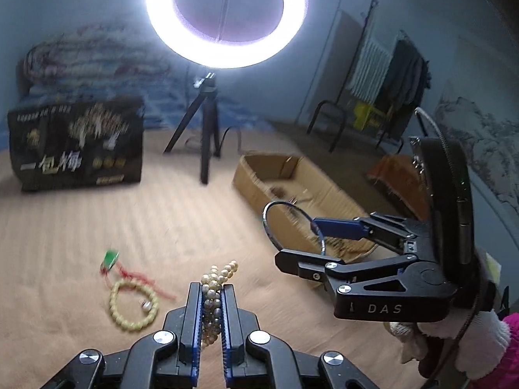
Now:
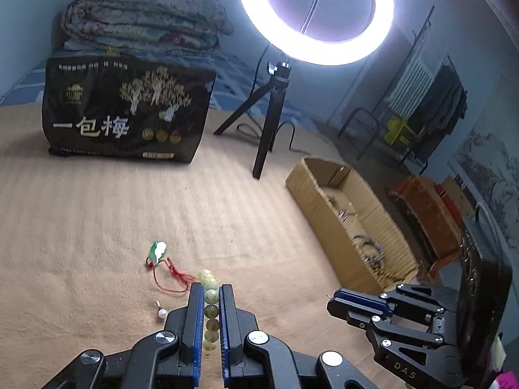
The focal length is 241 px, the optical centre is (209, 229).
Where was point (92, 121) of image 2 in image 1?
[51, 160]
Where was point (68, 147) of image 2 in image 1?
[36, 184]
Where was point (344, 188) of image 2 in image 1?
[297, 177]
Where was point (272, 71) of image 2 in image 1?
[197, 84]
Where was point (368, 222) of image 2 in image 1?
[325, 204]
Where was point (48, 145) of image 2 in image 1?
[20, 185]
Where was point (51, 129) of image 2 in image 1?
[19, 172]
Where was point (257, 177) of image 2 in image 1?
[206, 183]
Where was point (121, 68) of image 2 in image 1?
[66, 110]
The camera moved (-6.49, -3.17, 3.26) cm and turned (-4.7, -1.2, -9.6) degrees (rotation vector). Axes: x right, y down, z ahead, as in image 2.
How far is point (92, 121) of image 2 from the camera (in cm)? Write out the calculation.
In image 1: (51, 160)
Lens distortion: too large to triangulate
Depth: about 27.3 cm
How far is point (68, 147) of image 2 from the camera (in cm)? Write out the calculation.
In image 1: (36, 184)
Lens distortion: too large to triangulate
Depth: about 28.8 cm
